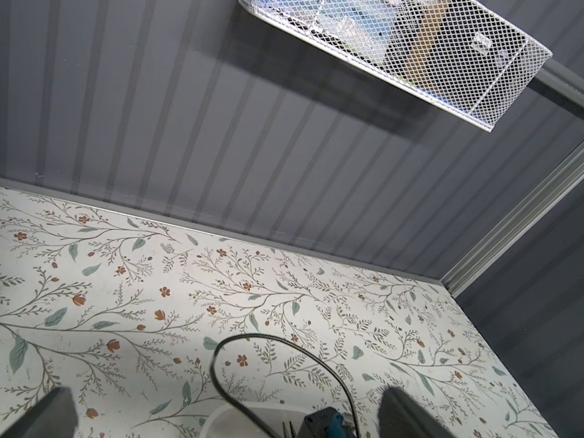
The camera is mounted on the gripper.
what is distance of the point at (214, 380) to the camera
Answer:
About 41.0 cm
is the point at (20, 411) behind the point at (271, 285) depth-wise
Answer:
No
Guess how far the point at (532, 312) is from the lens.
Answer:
About 84.2 cm
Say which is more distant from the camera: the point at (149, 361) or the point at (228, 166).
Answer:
The point at (228, 166)
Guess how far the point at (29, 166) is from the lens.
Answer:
About 48.5 cm
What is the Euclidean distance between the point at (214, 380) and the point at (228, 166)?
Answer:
About 33.8 cm
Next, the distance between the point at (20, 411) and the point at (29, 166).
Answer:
About 37.1 cm
